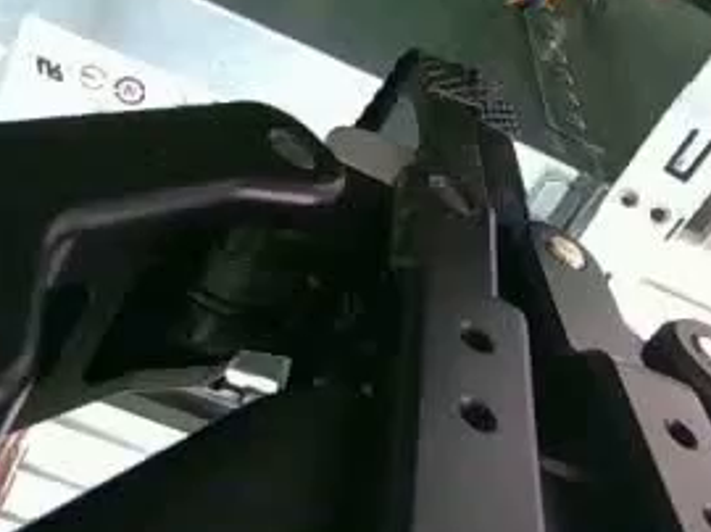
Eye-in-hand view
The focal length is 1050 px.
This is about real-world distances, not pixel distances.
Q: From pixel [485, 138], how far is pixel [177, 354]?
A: About 5.8 centimeters
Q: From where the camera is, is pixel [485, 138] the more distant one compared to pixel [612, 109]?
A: No
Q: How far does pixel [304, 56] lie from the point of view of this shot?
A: About 21.3 centimeters
